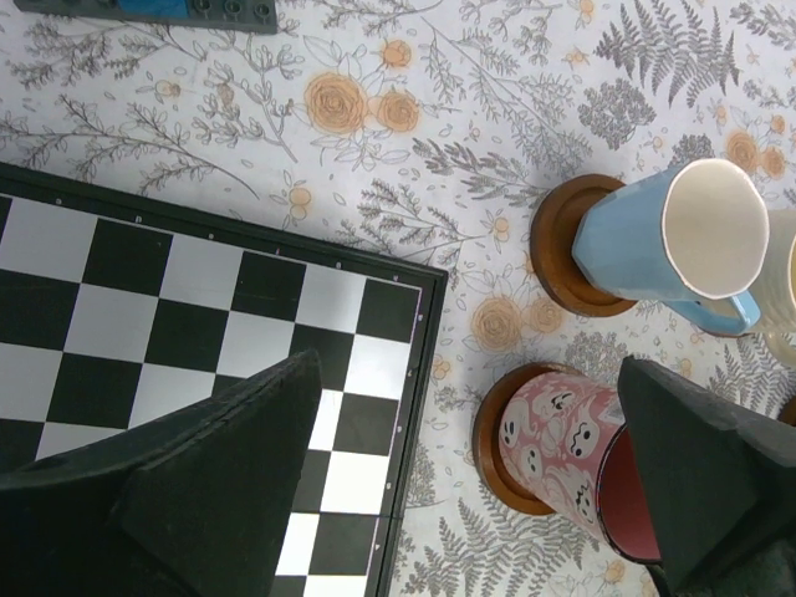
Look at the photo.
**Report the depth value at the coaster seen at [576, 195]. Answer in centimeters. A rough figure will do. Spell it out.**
Forty centimetres.

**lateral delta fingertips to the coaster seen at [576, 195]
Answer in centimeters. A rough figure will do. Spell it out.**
Seven centimetres right.

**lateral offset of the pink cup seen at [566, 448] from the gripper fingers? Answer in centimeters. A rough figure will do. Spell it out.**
Five centimetres right.

